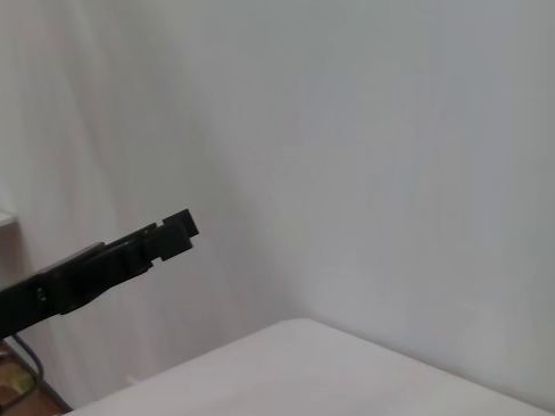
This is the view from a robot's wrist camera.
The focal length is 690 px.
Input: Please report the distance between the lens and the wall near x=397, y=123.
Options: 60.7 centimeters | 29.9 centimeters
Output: 60.7 centimeters
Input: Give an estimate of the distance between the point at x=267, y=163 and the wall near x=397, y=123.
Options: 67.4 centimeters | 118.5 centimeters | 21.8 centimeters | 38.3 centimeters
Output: 21.8 centimeters
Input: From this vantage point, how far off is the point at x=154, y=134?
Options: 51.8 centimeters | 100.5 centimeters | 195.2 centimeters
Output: 100.5 centimeters
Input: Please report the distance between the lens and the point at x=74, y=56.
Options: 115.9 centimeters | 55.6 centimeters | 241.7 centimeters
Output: 115.9 centimeters
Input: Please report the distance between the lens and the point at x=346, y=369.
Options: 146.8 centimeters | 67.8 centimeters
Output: 67.8 centimeters
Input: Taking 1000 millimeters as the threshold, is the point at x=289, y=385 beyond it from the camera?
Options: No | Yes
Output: No
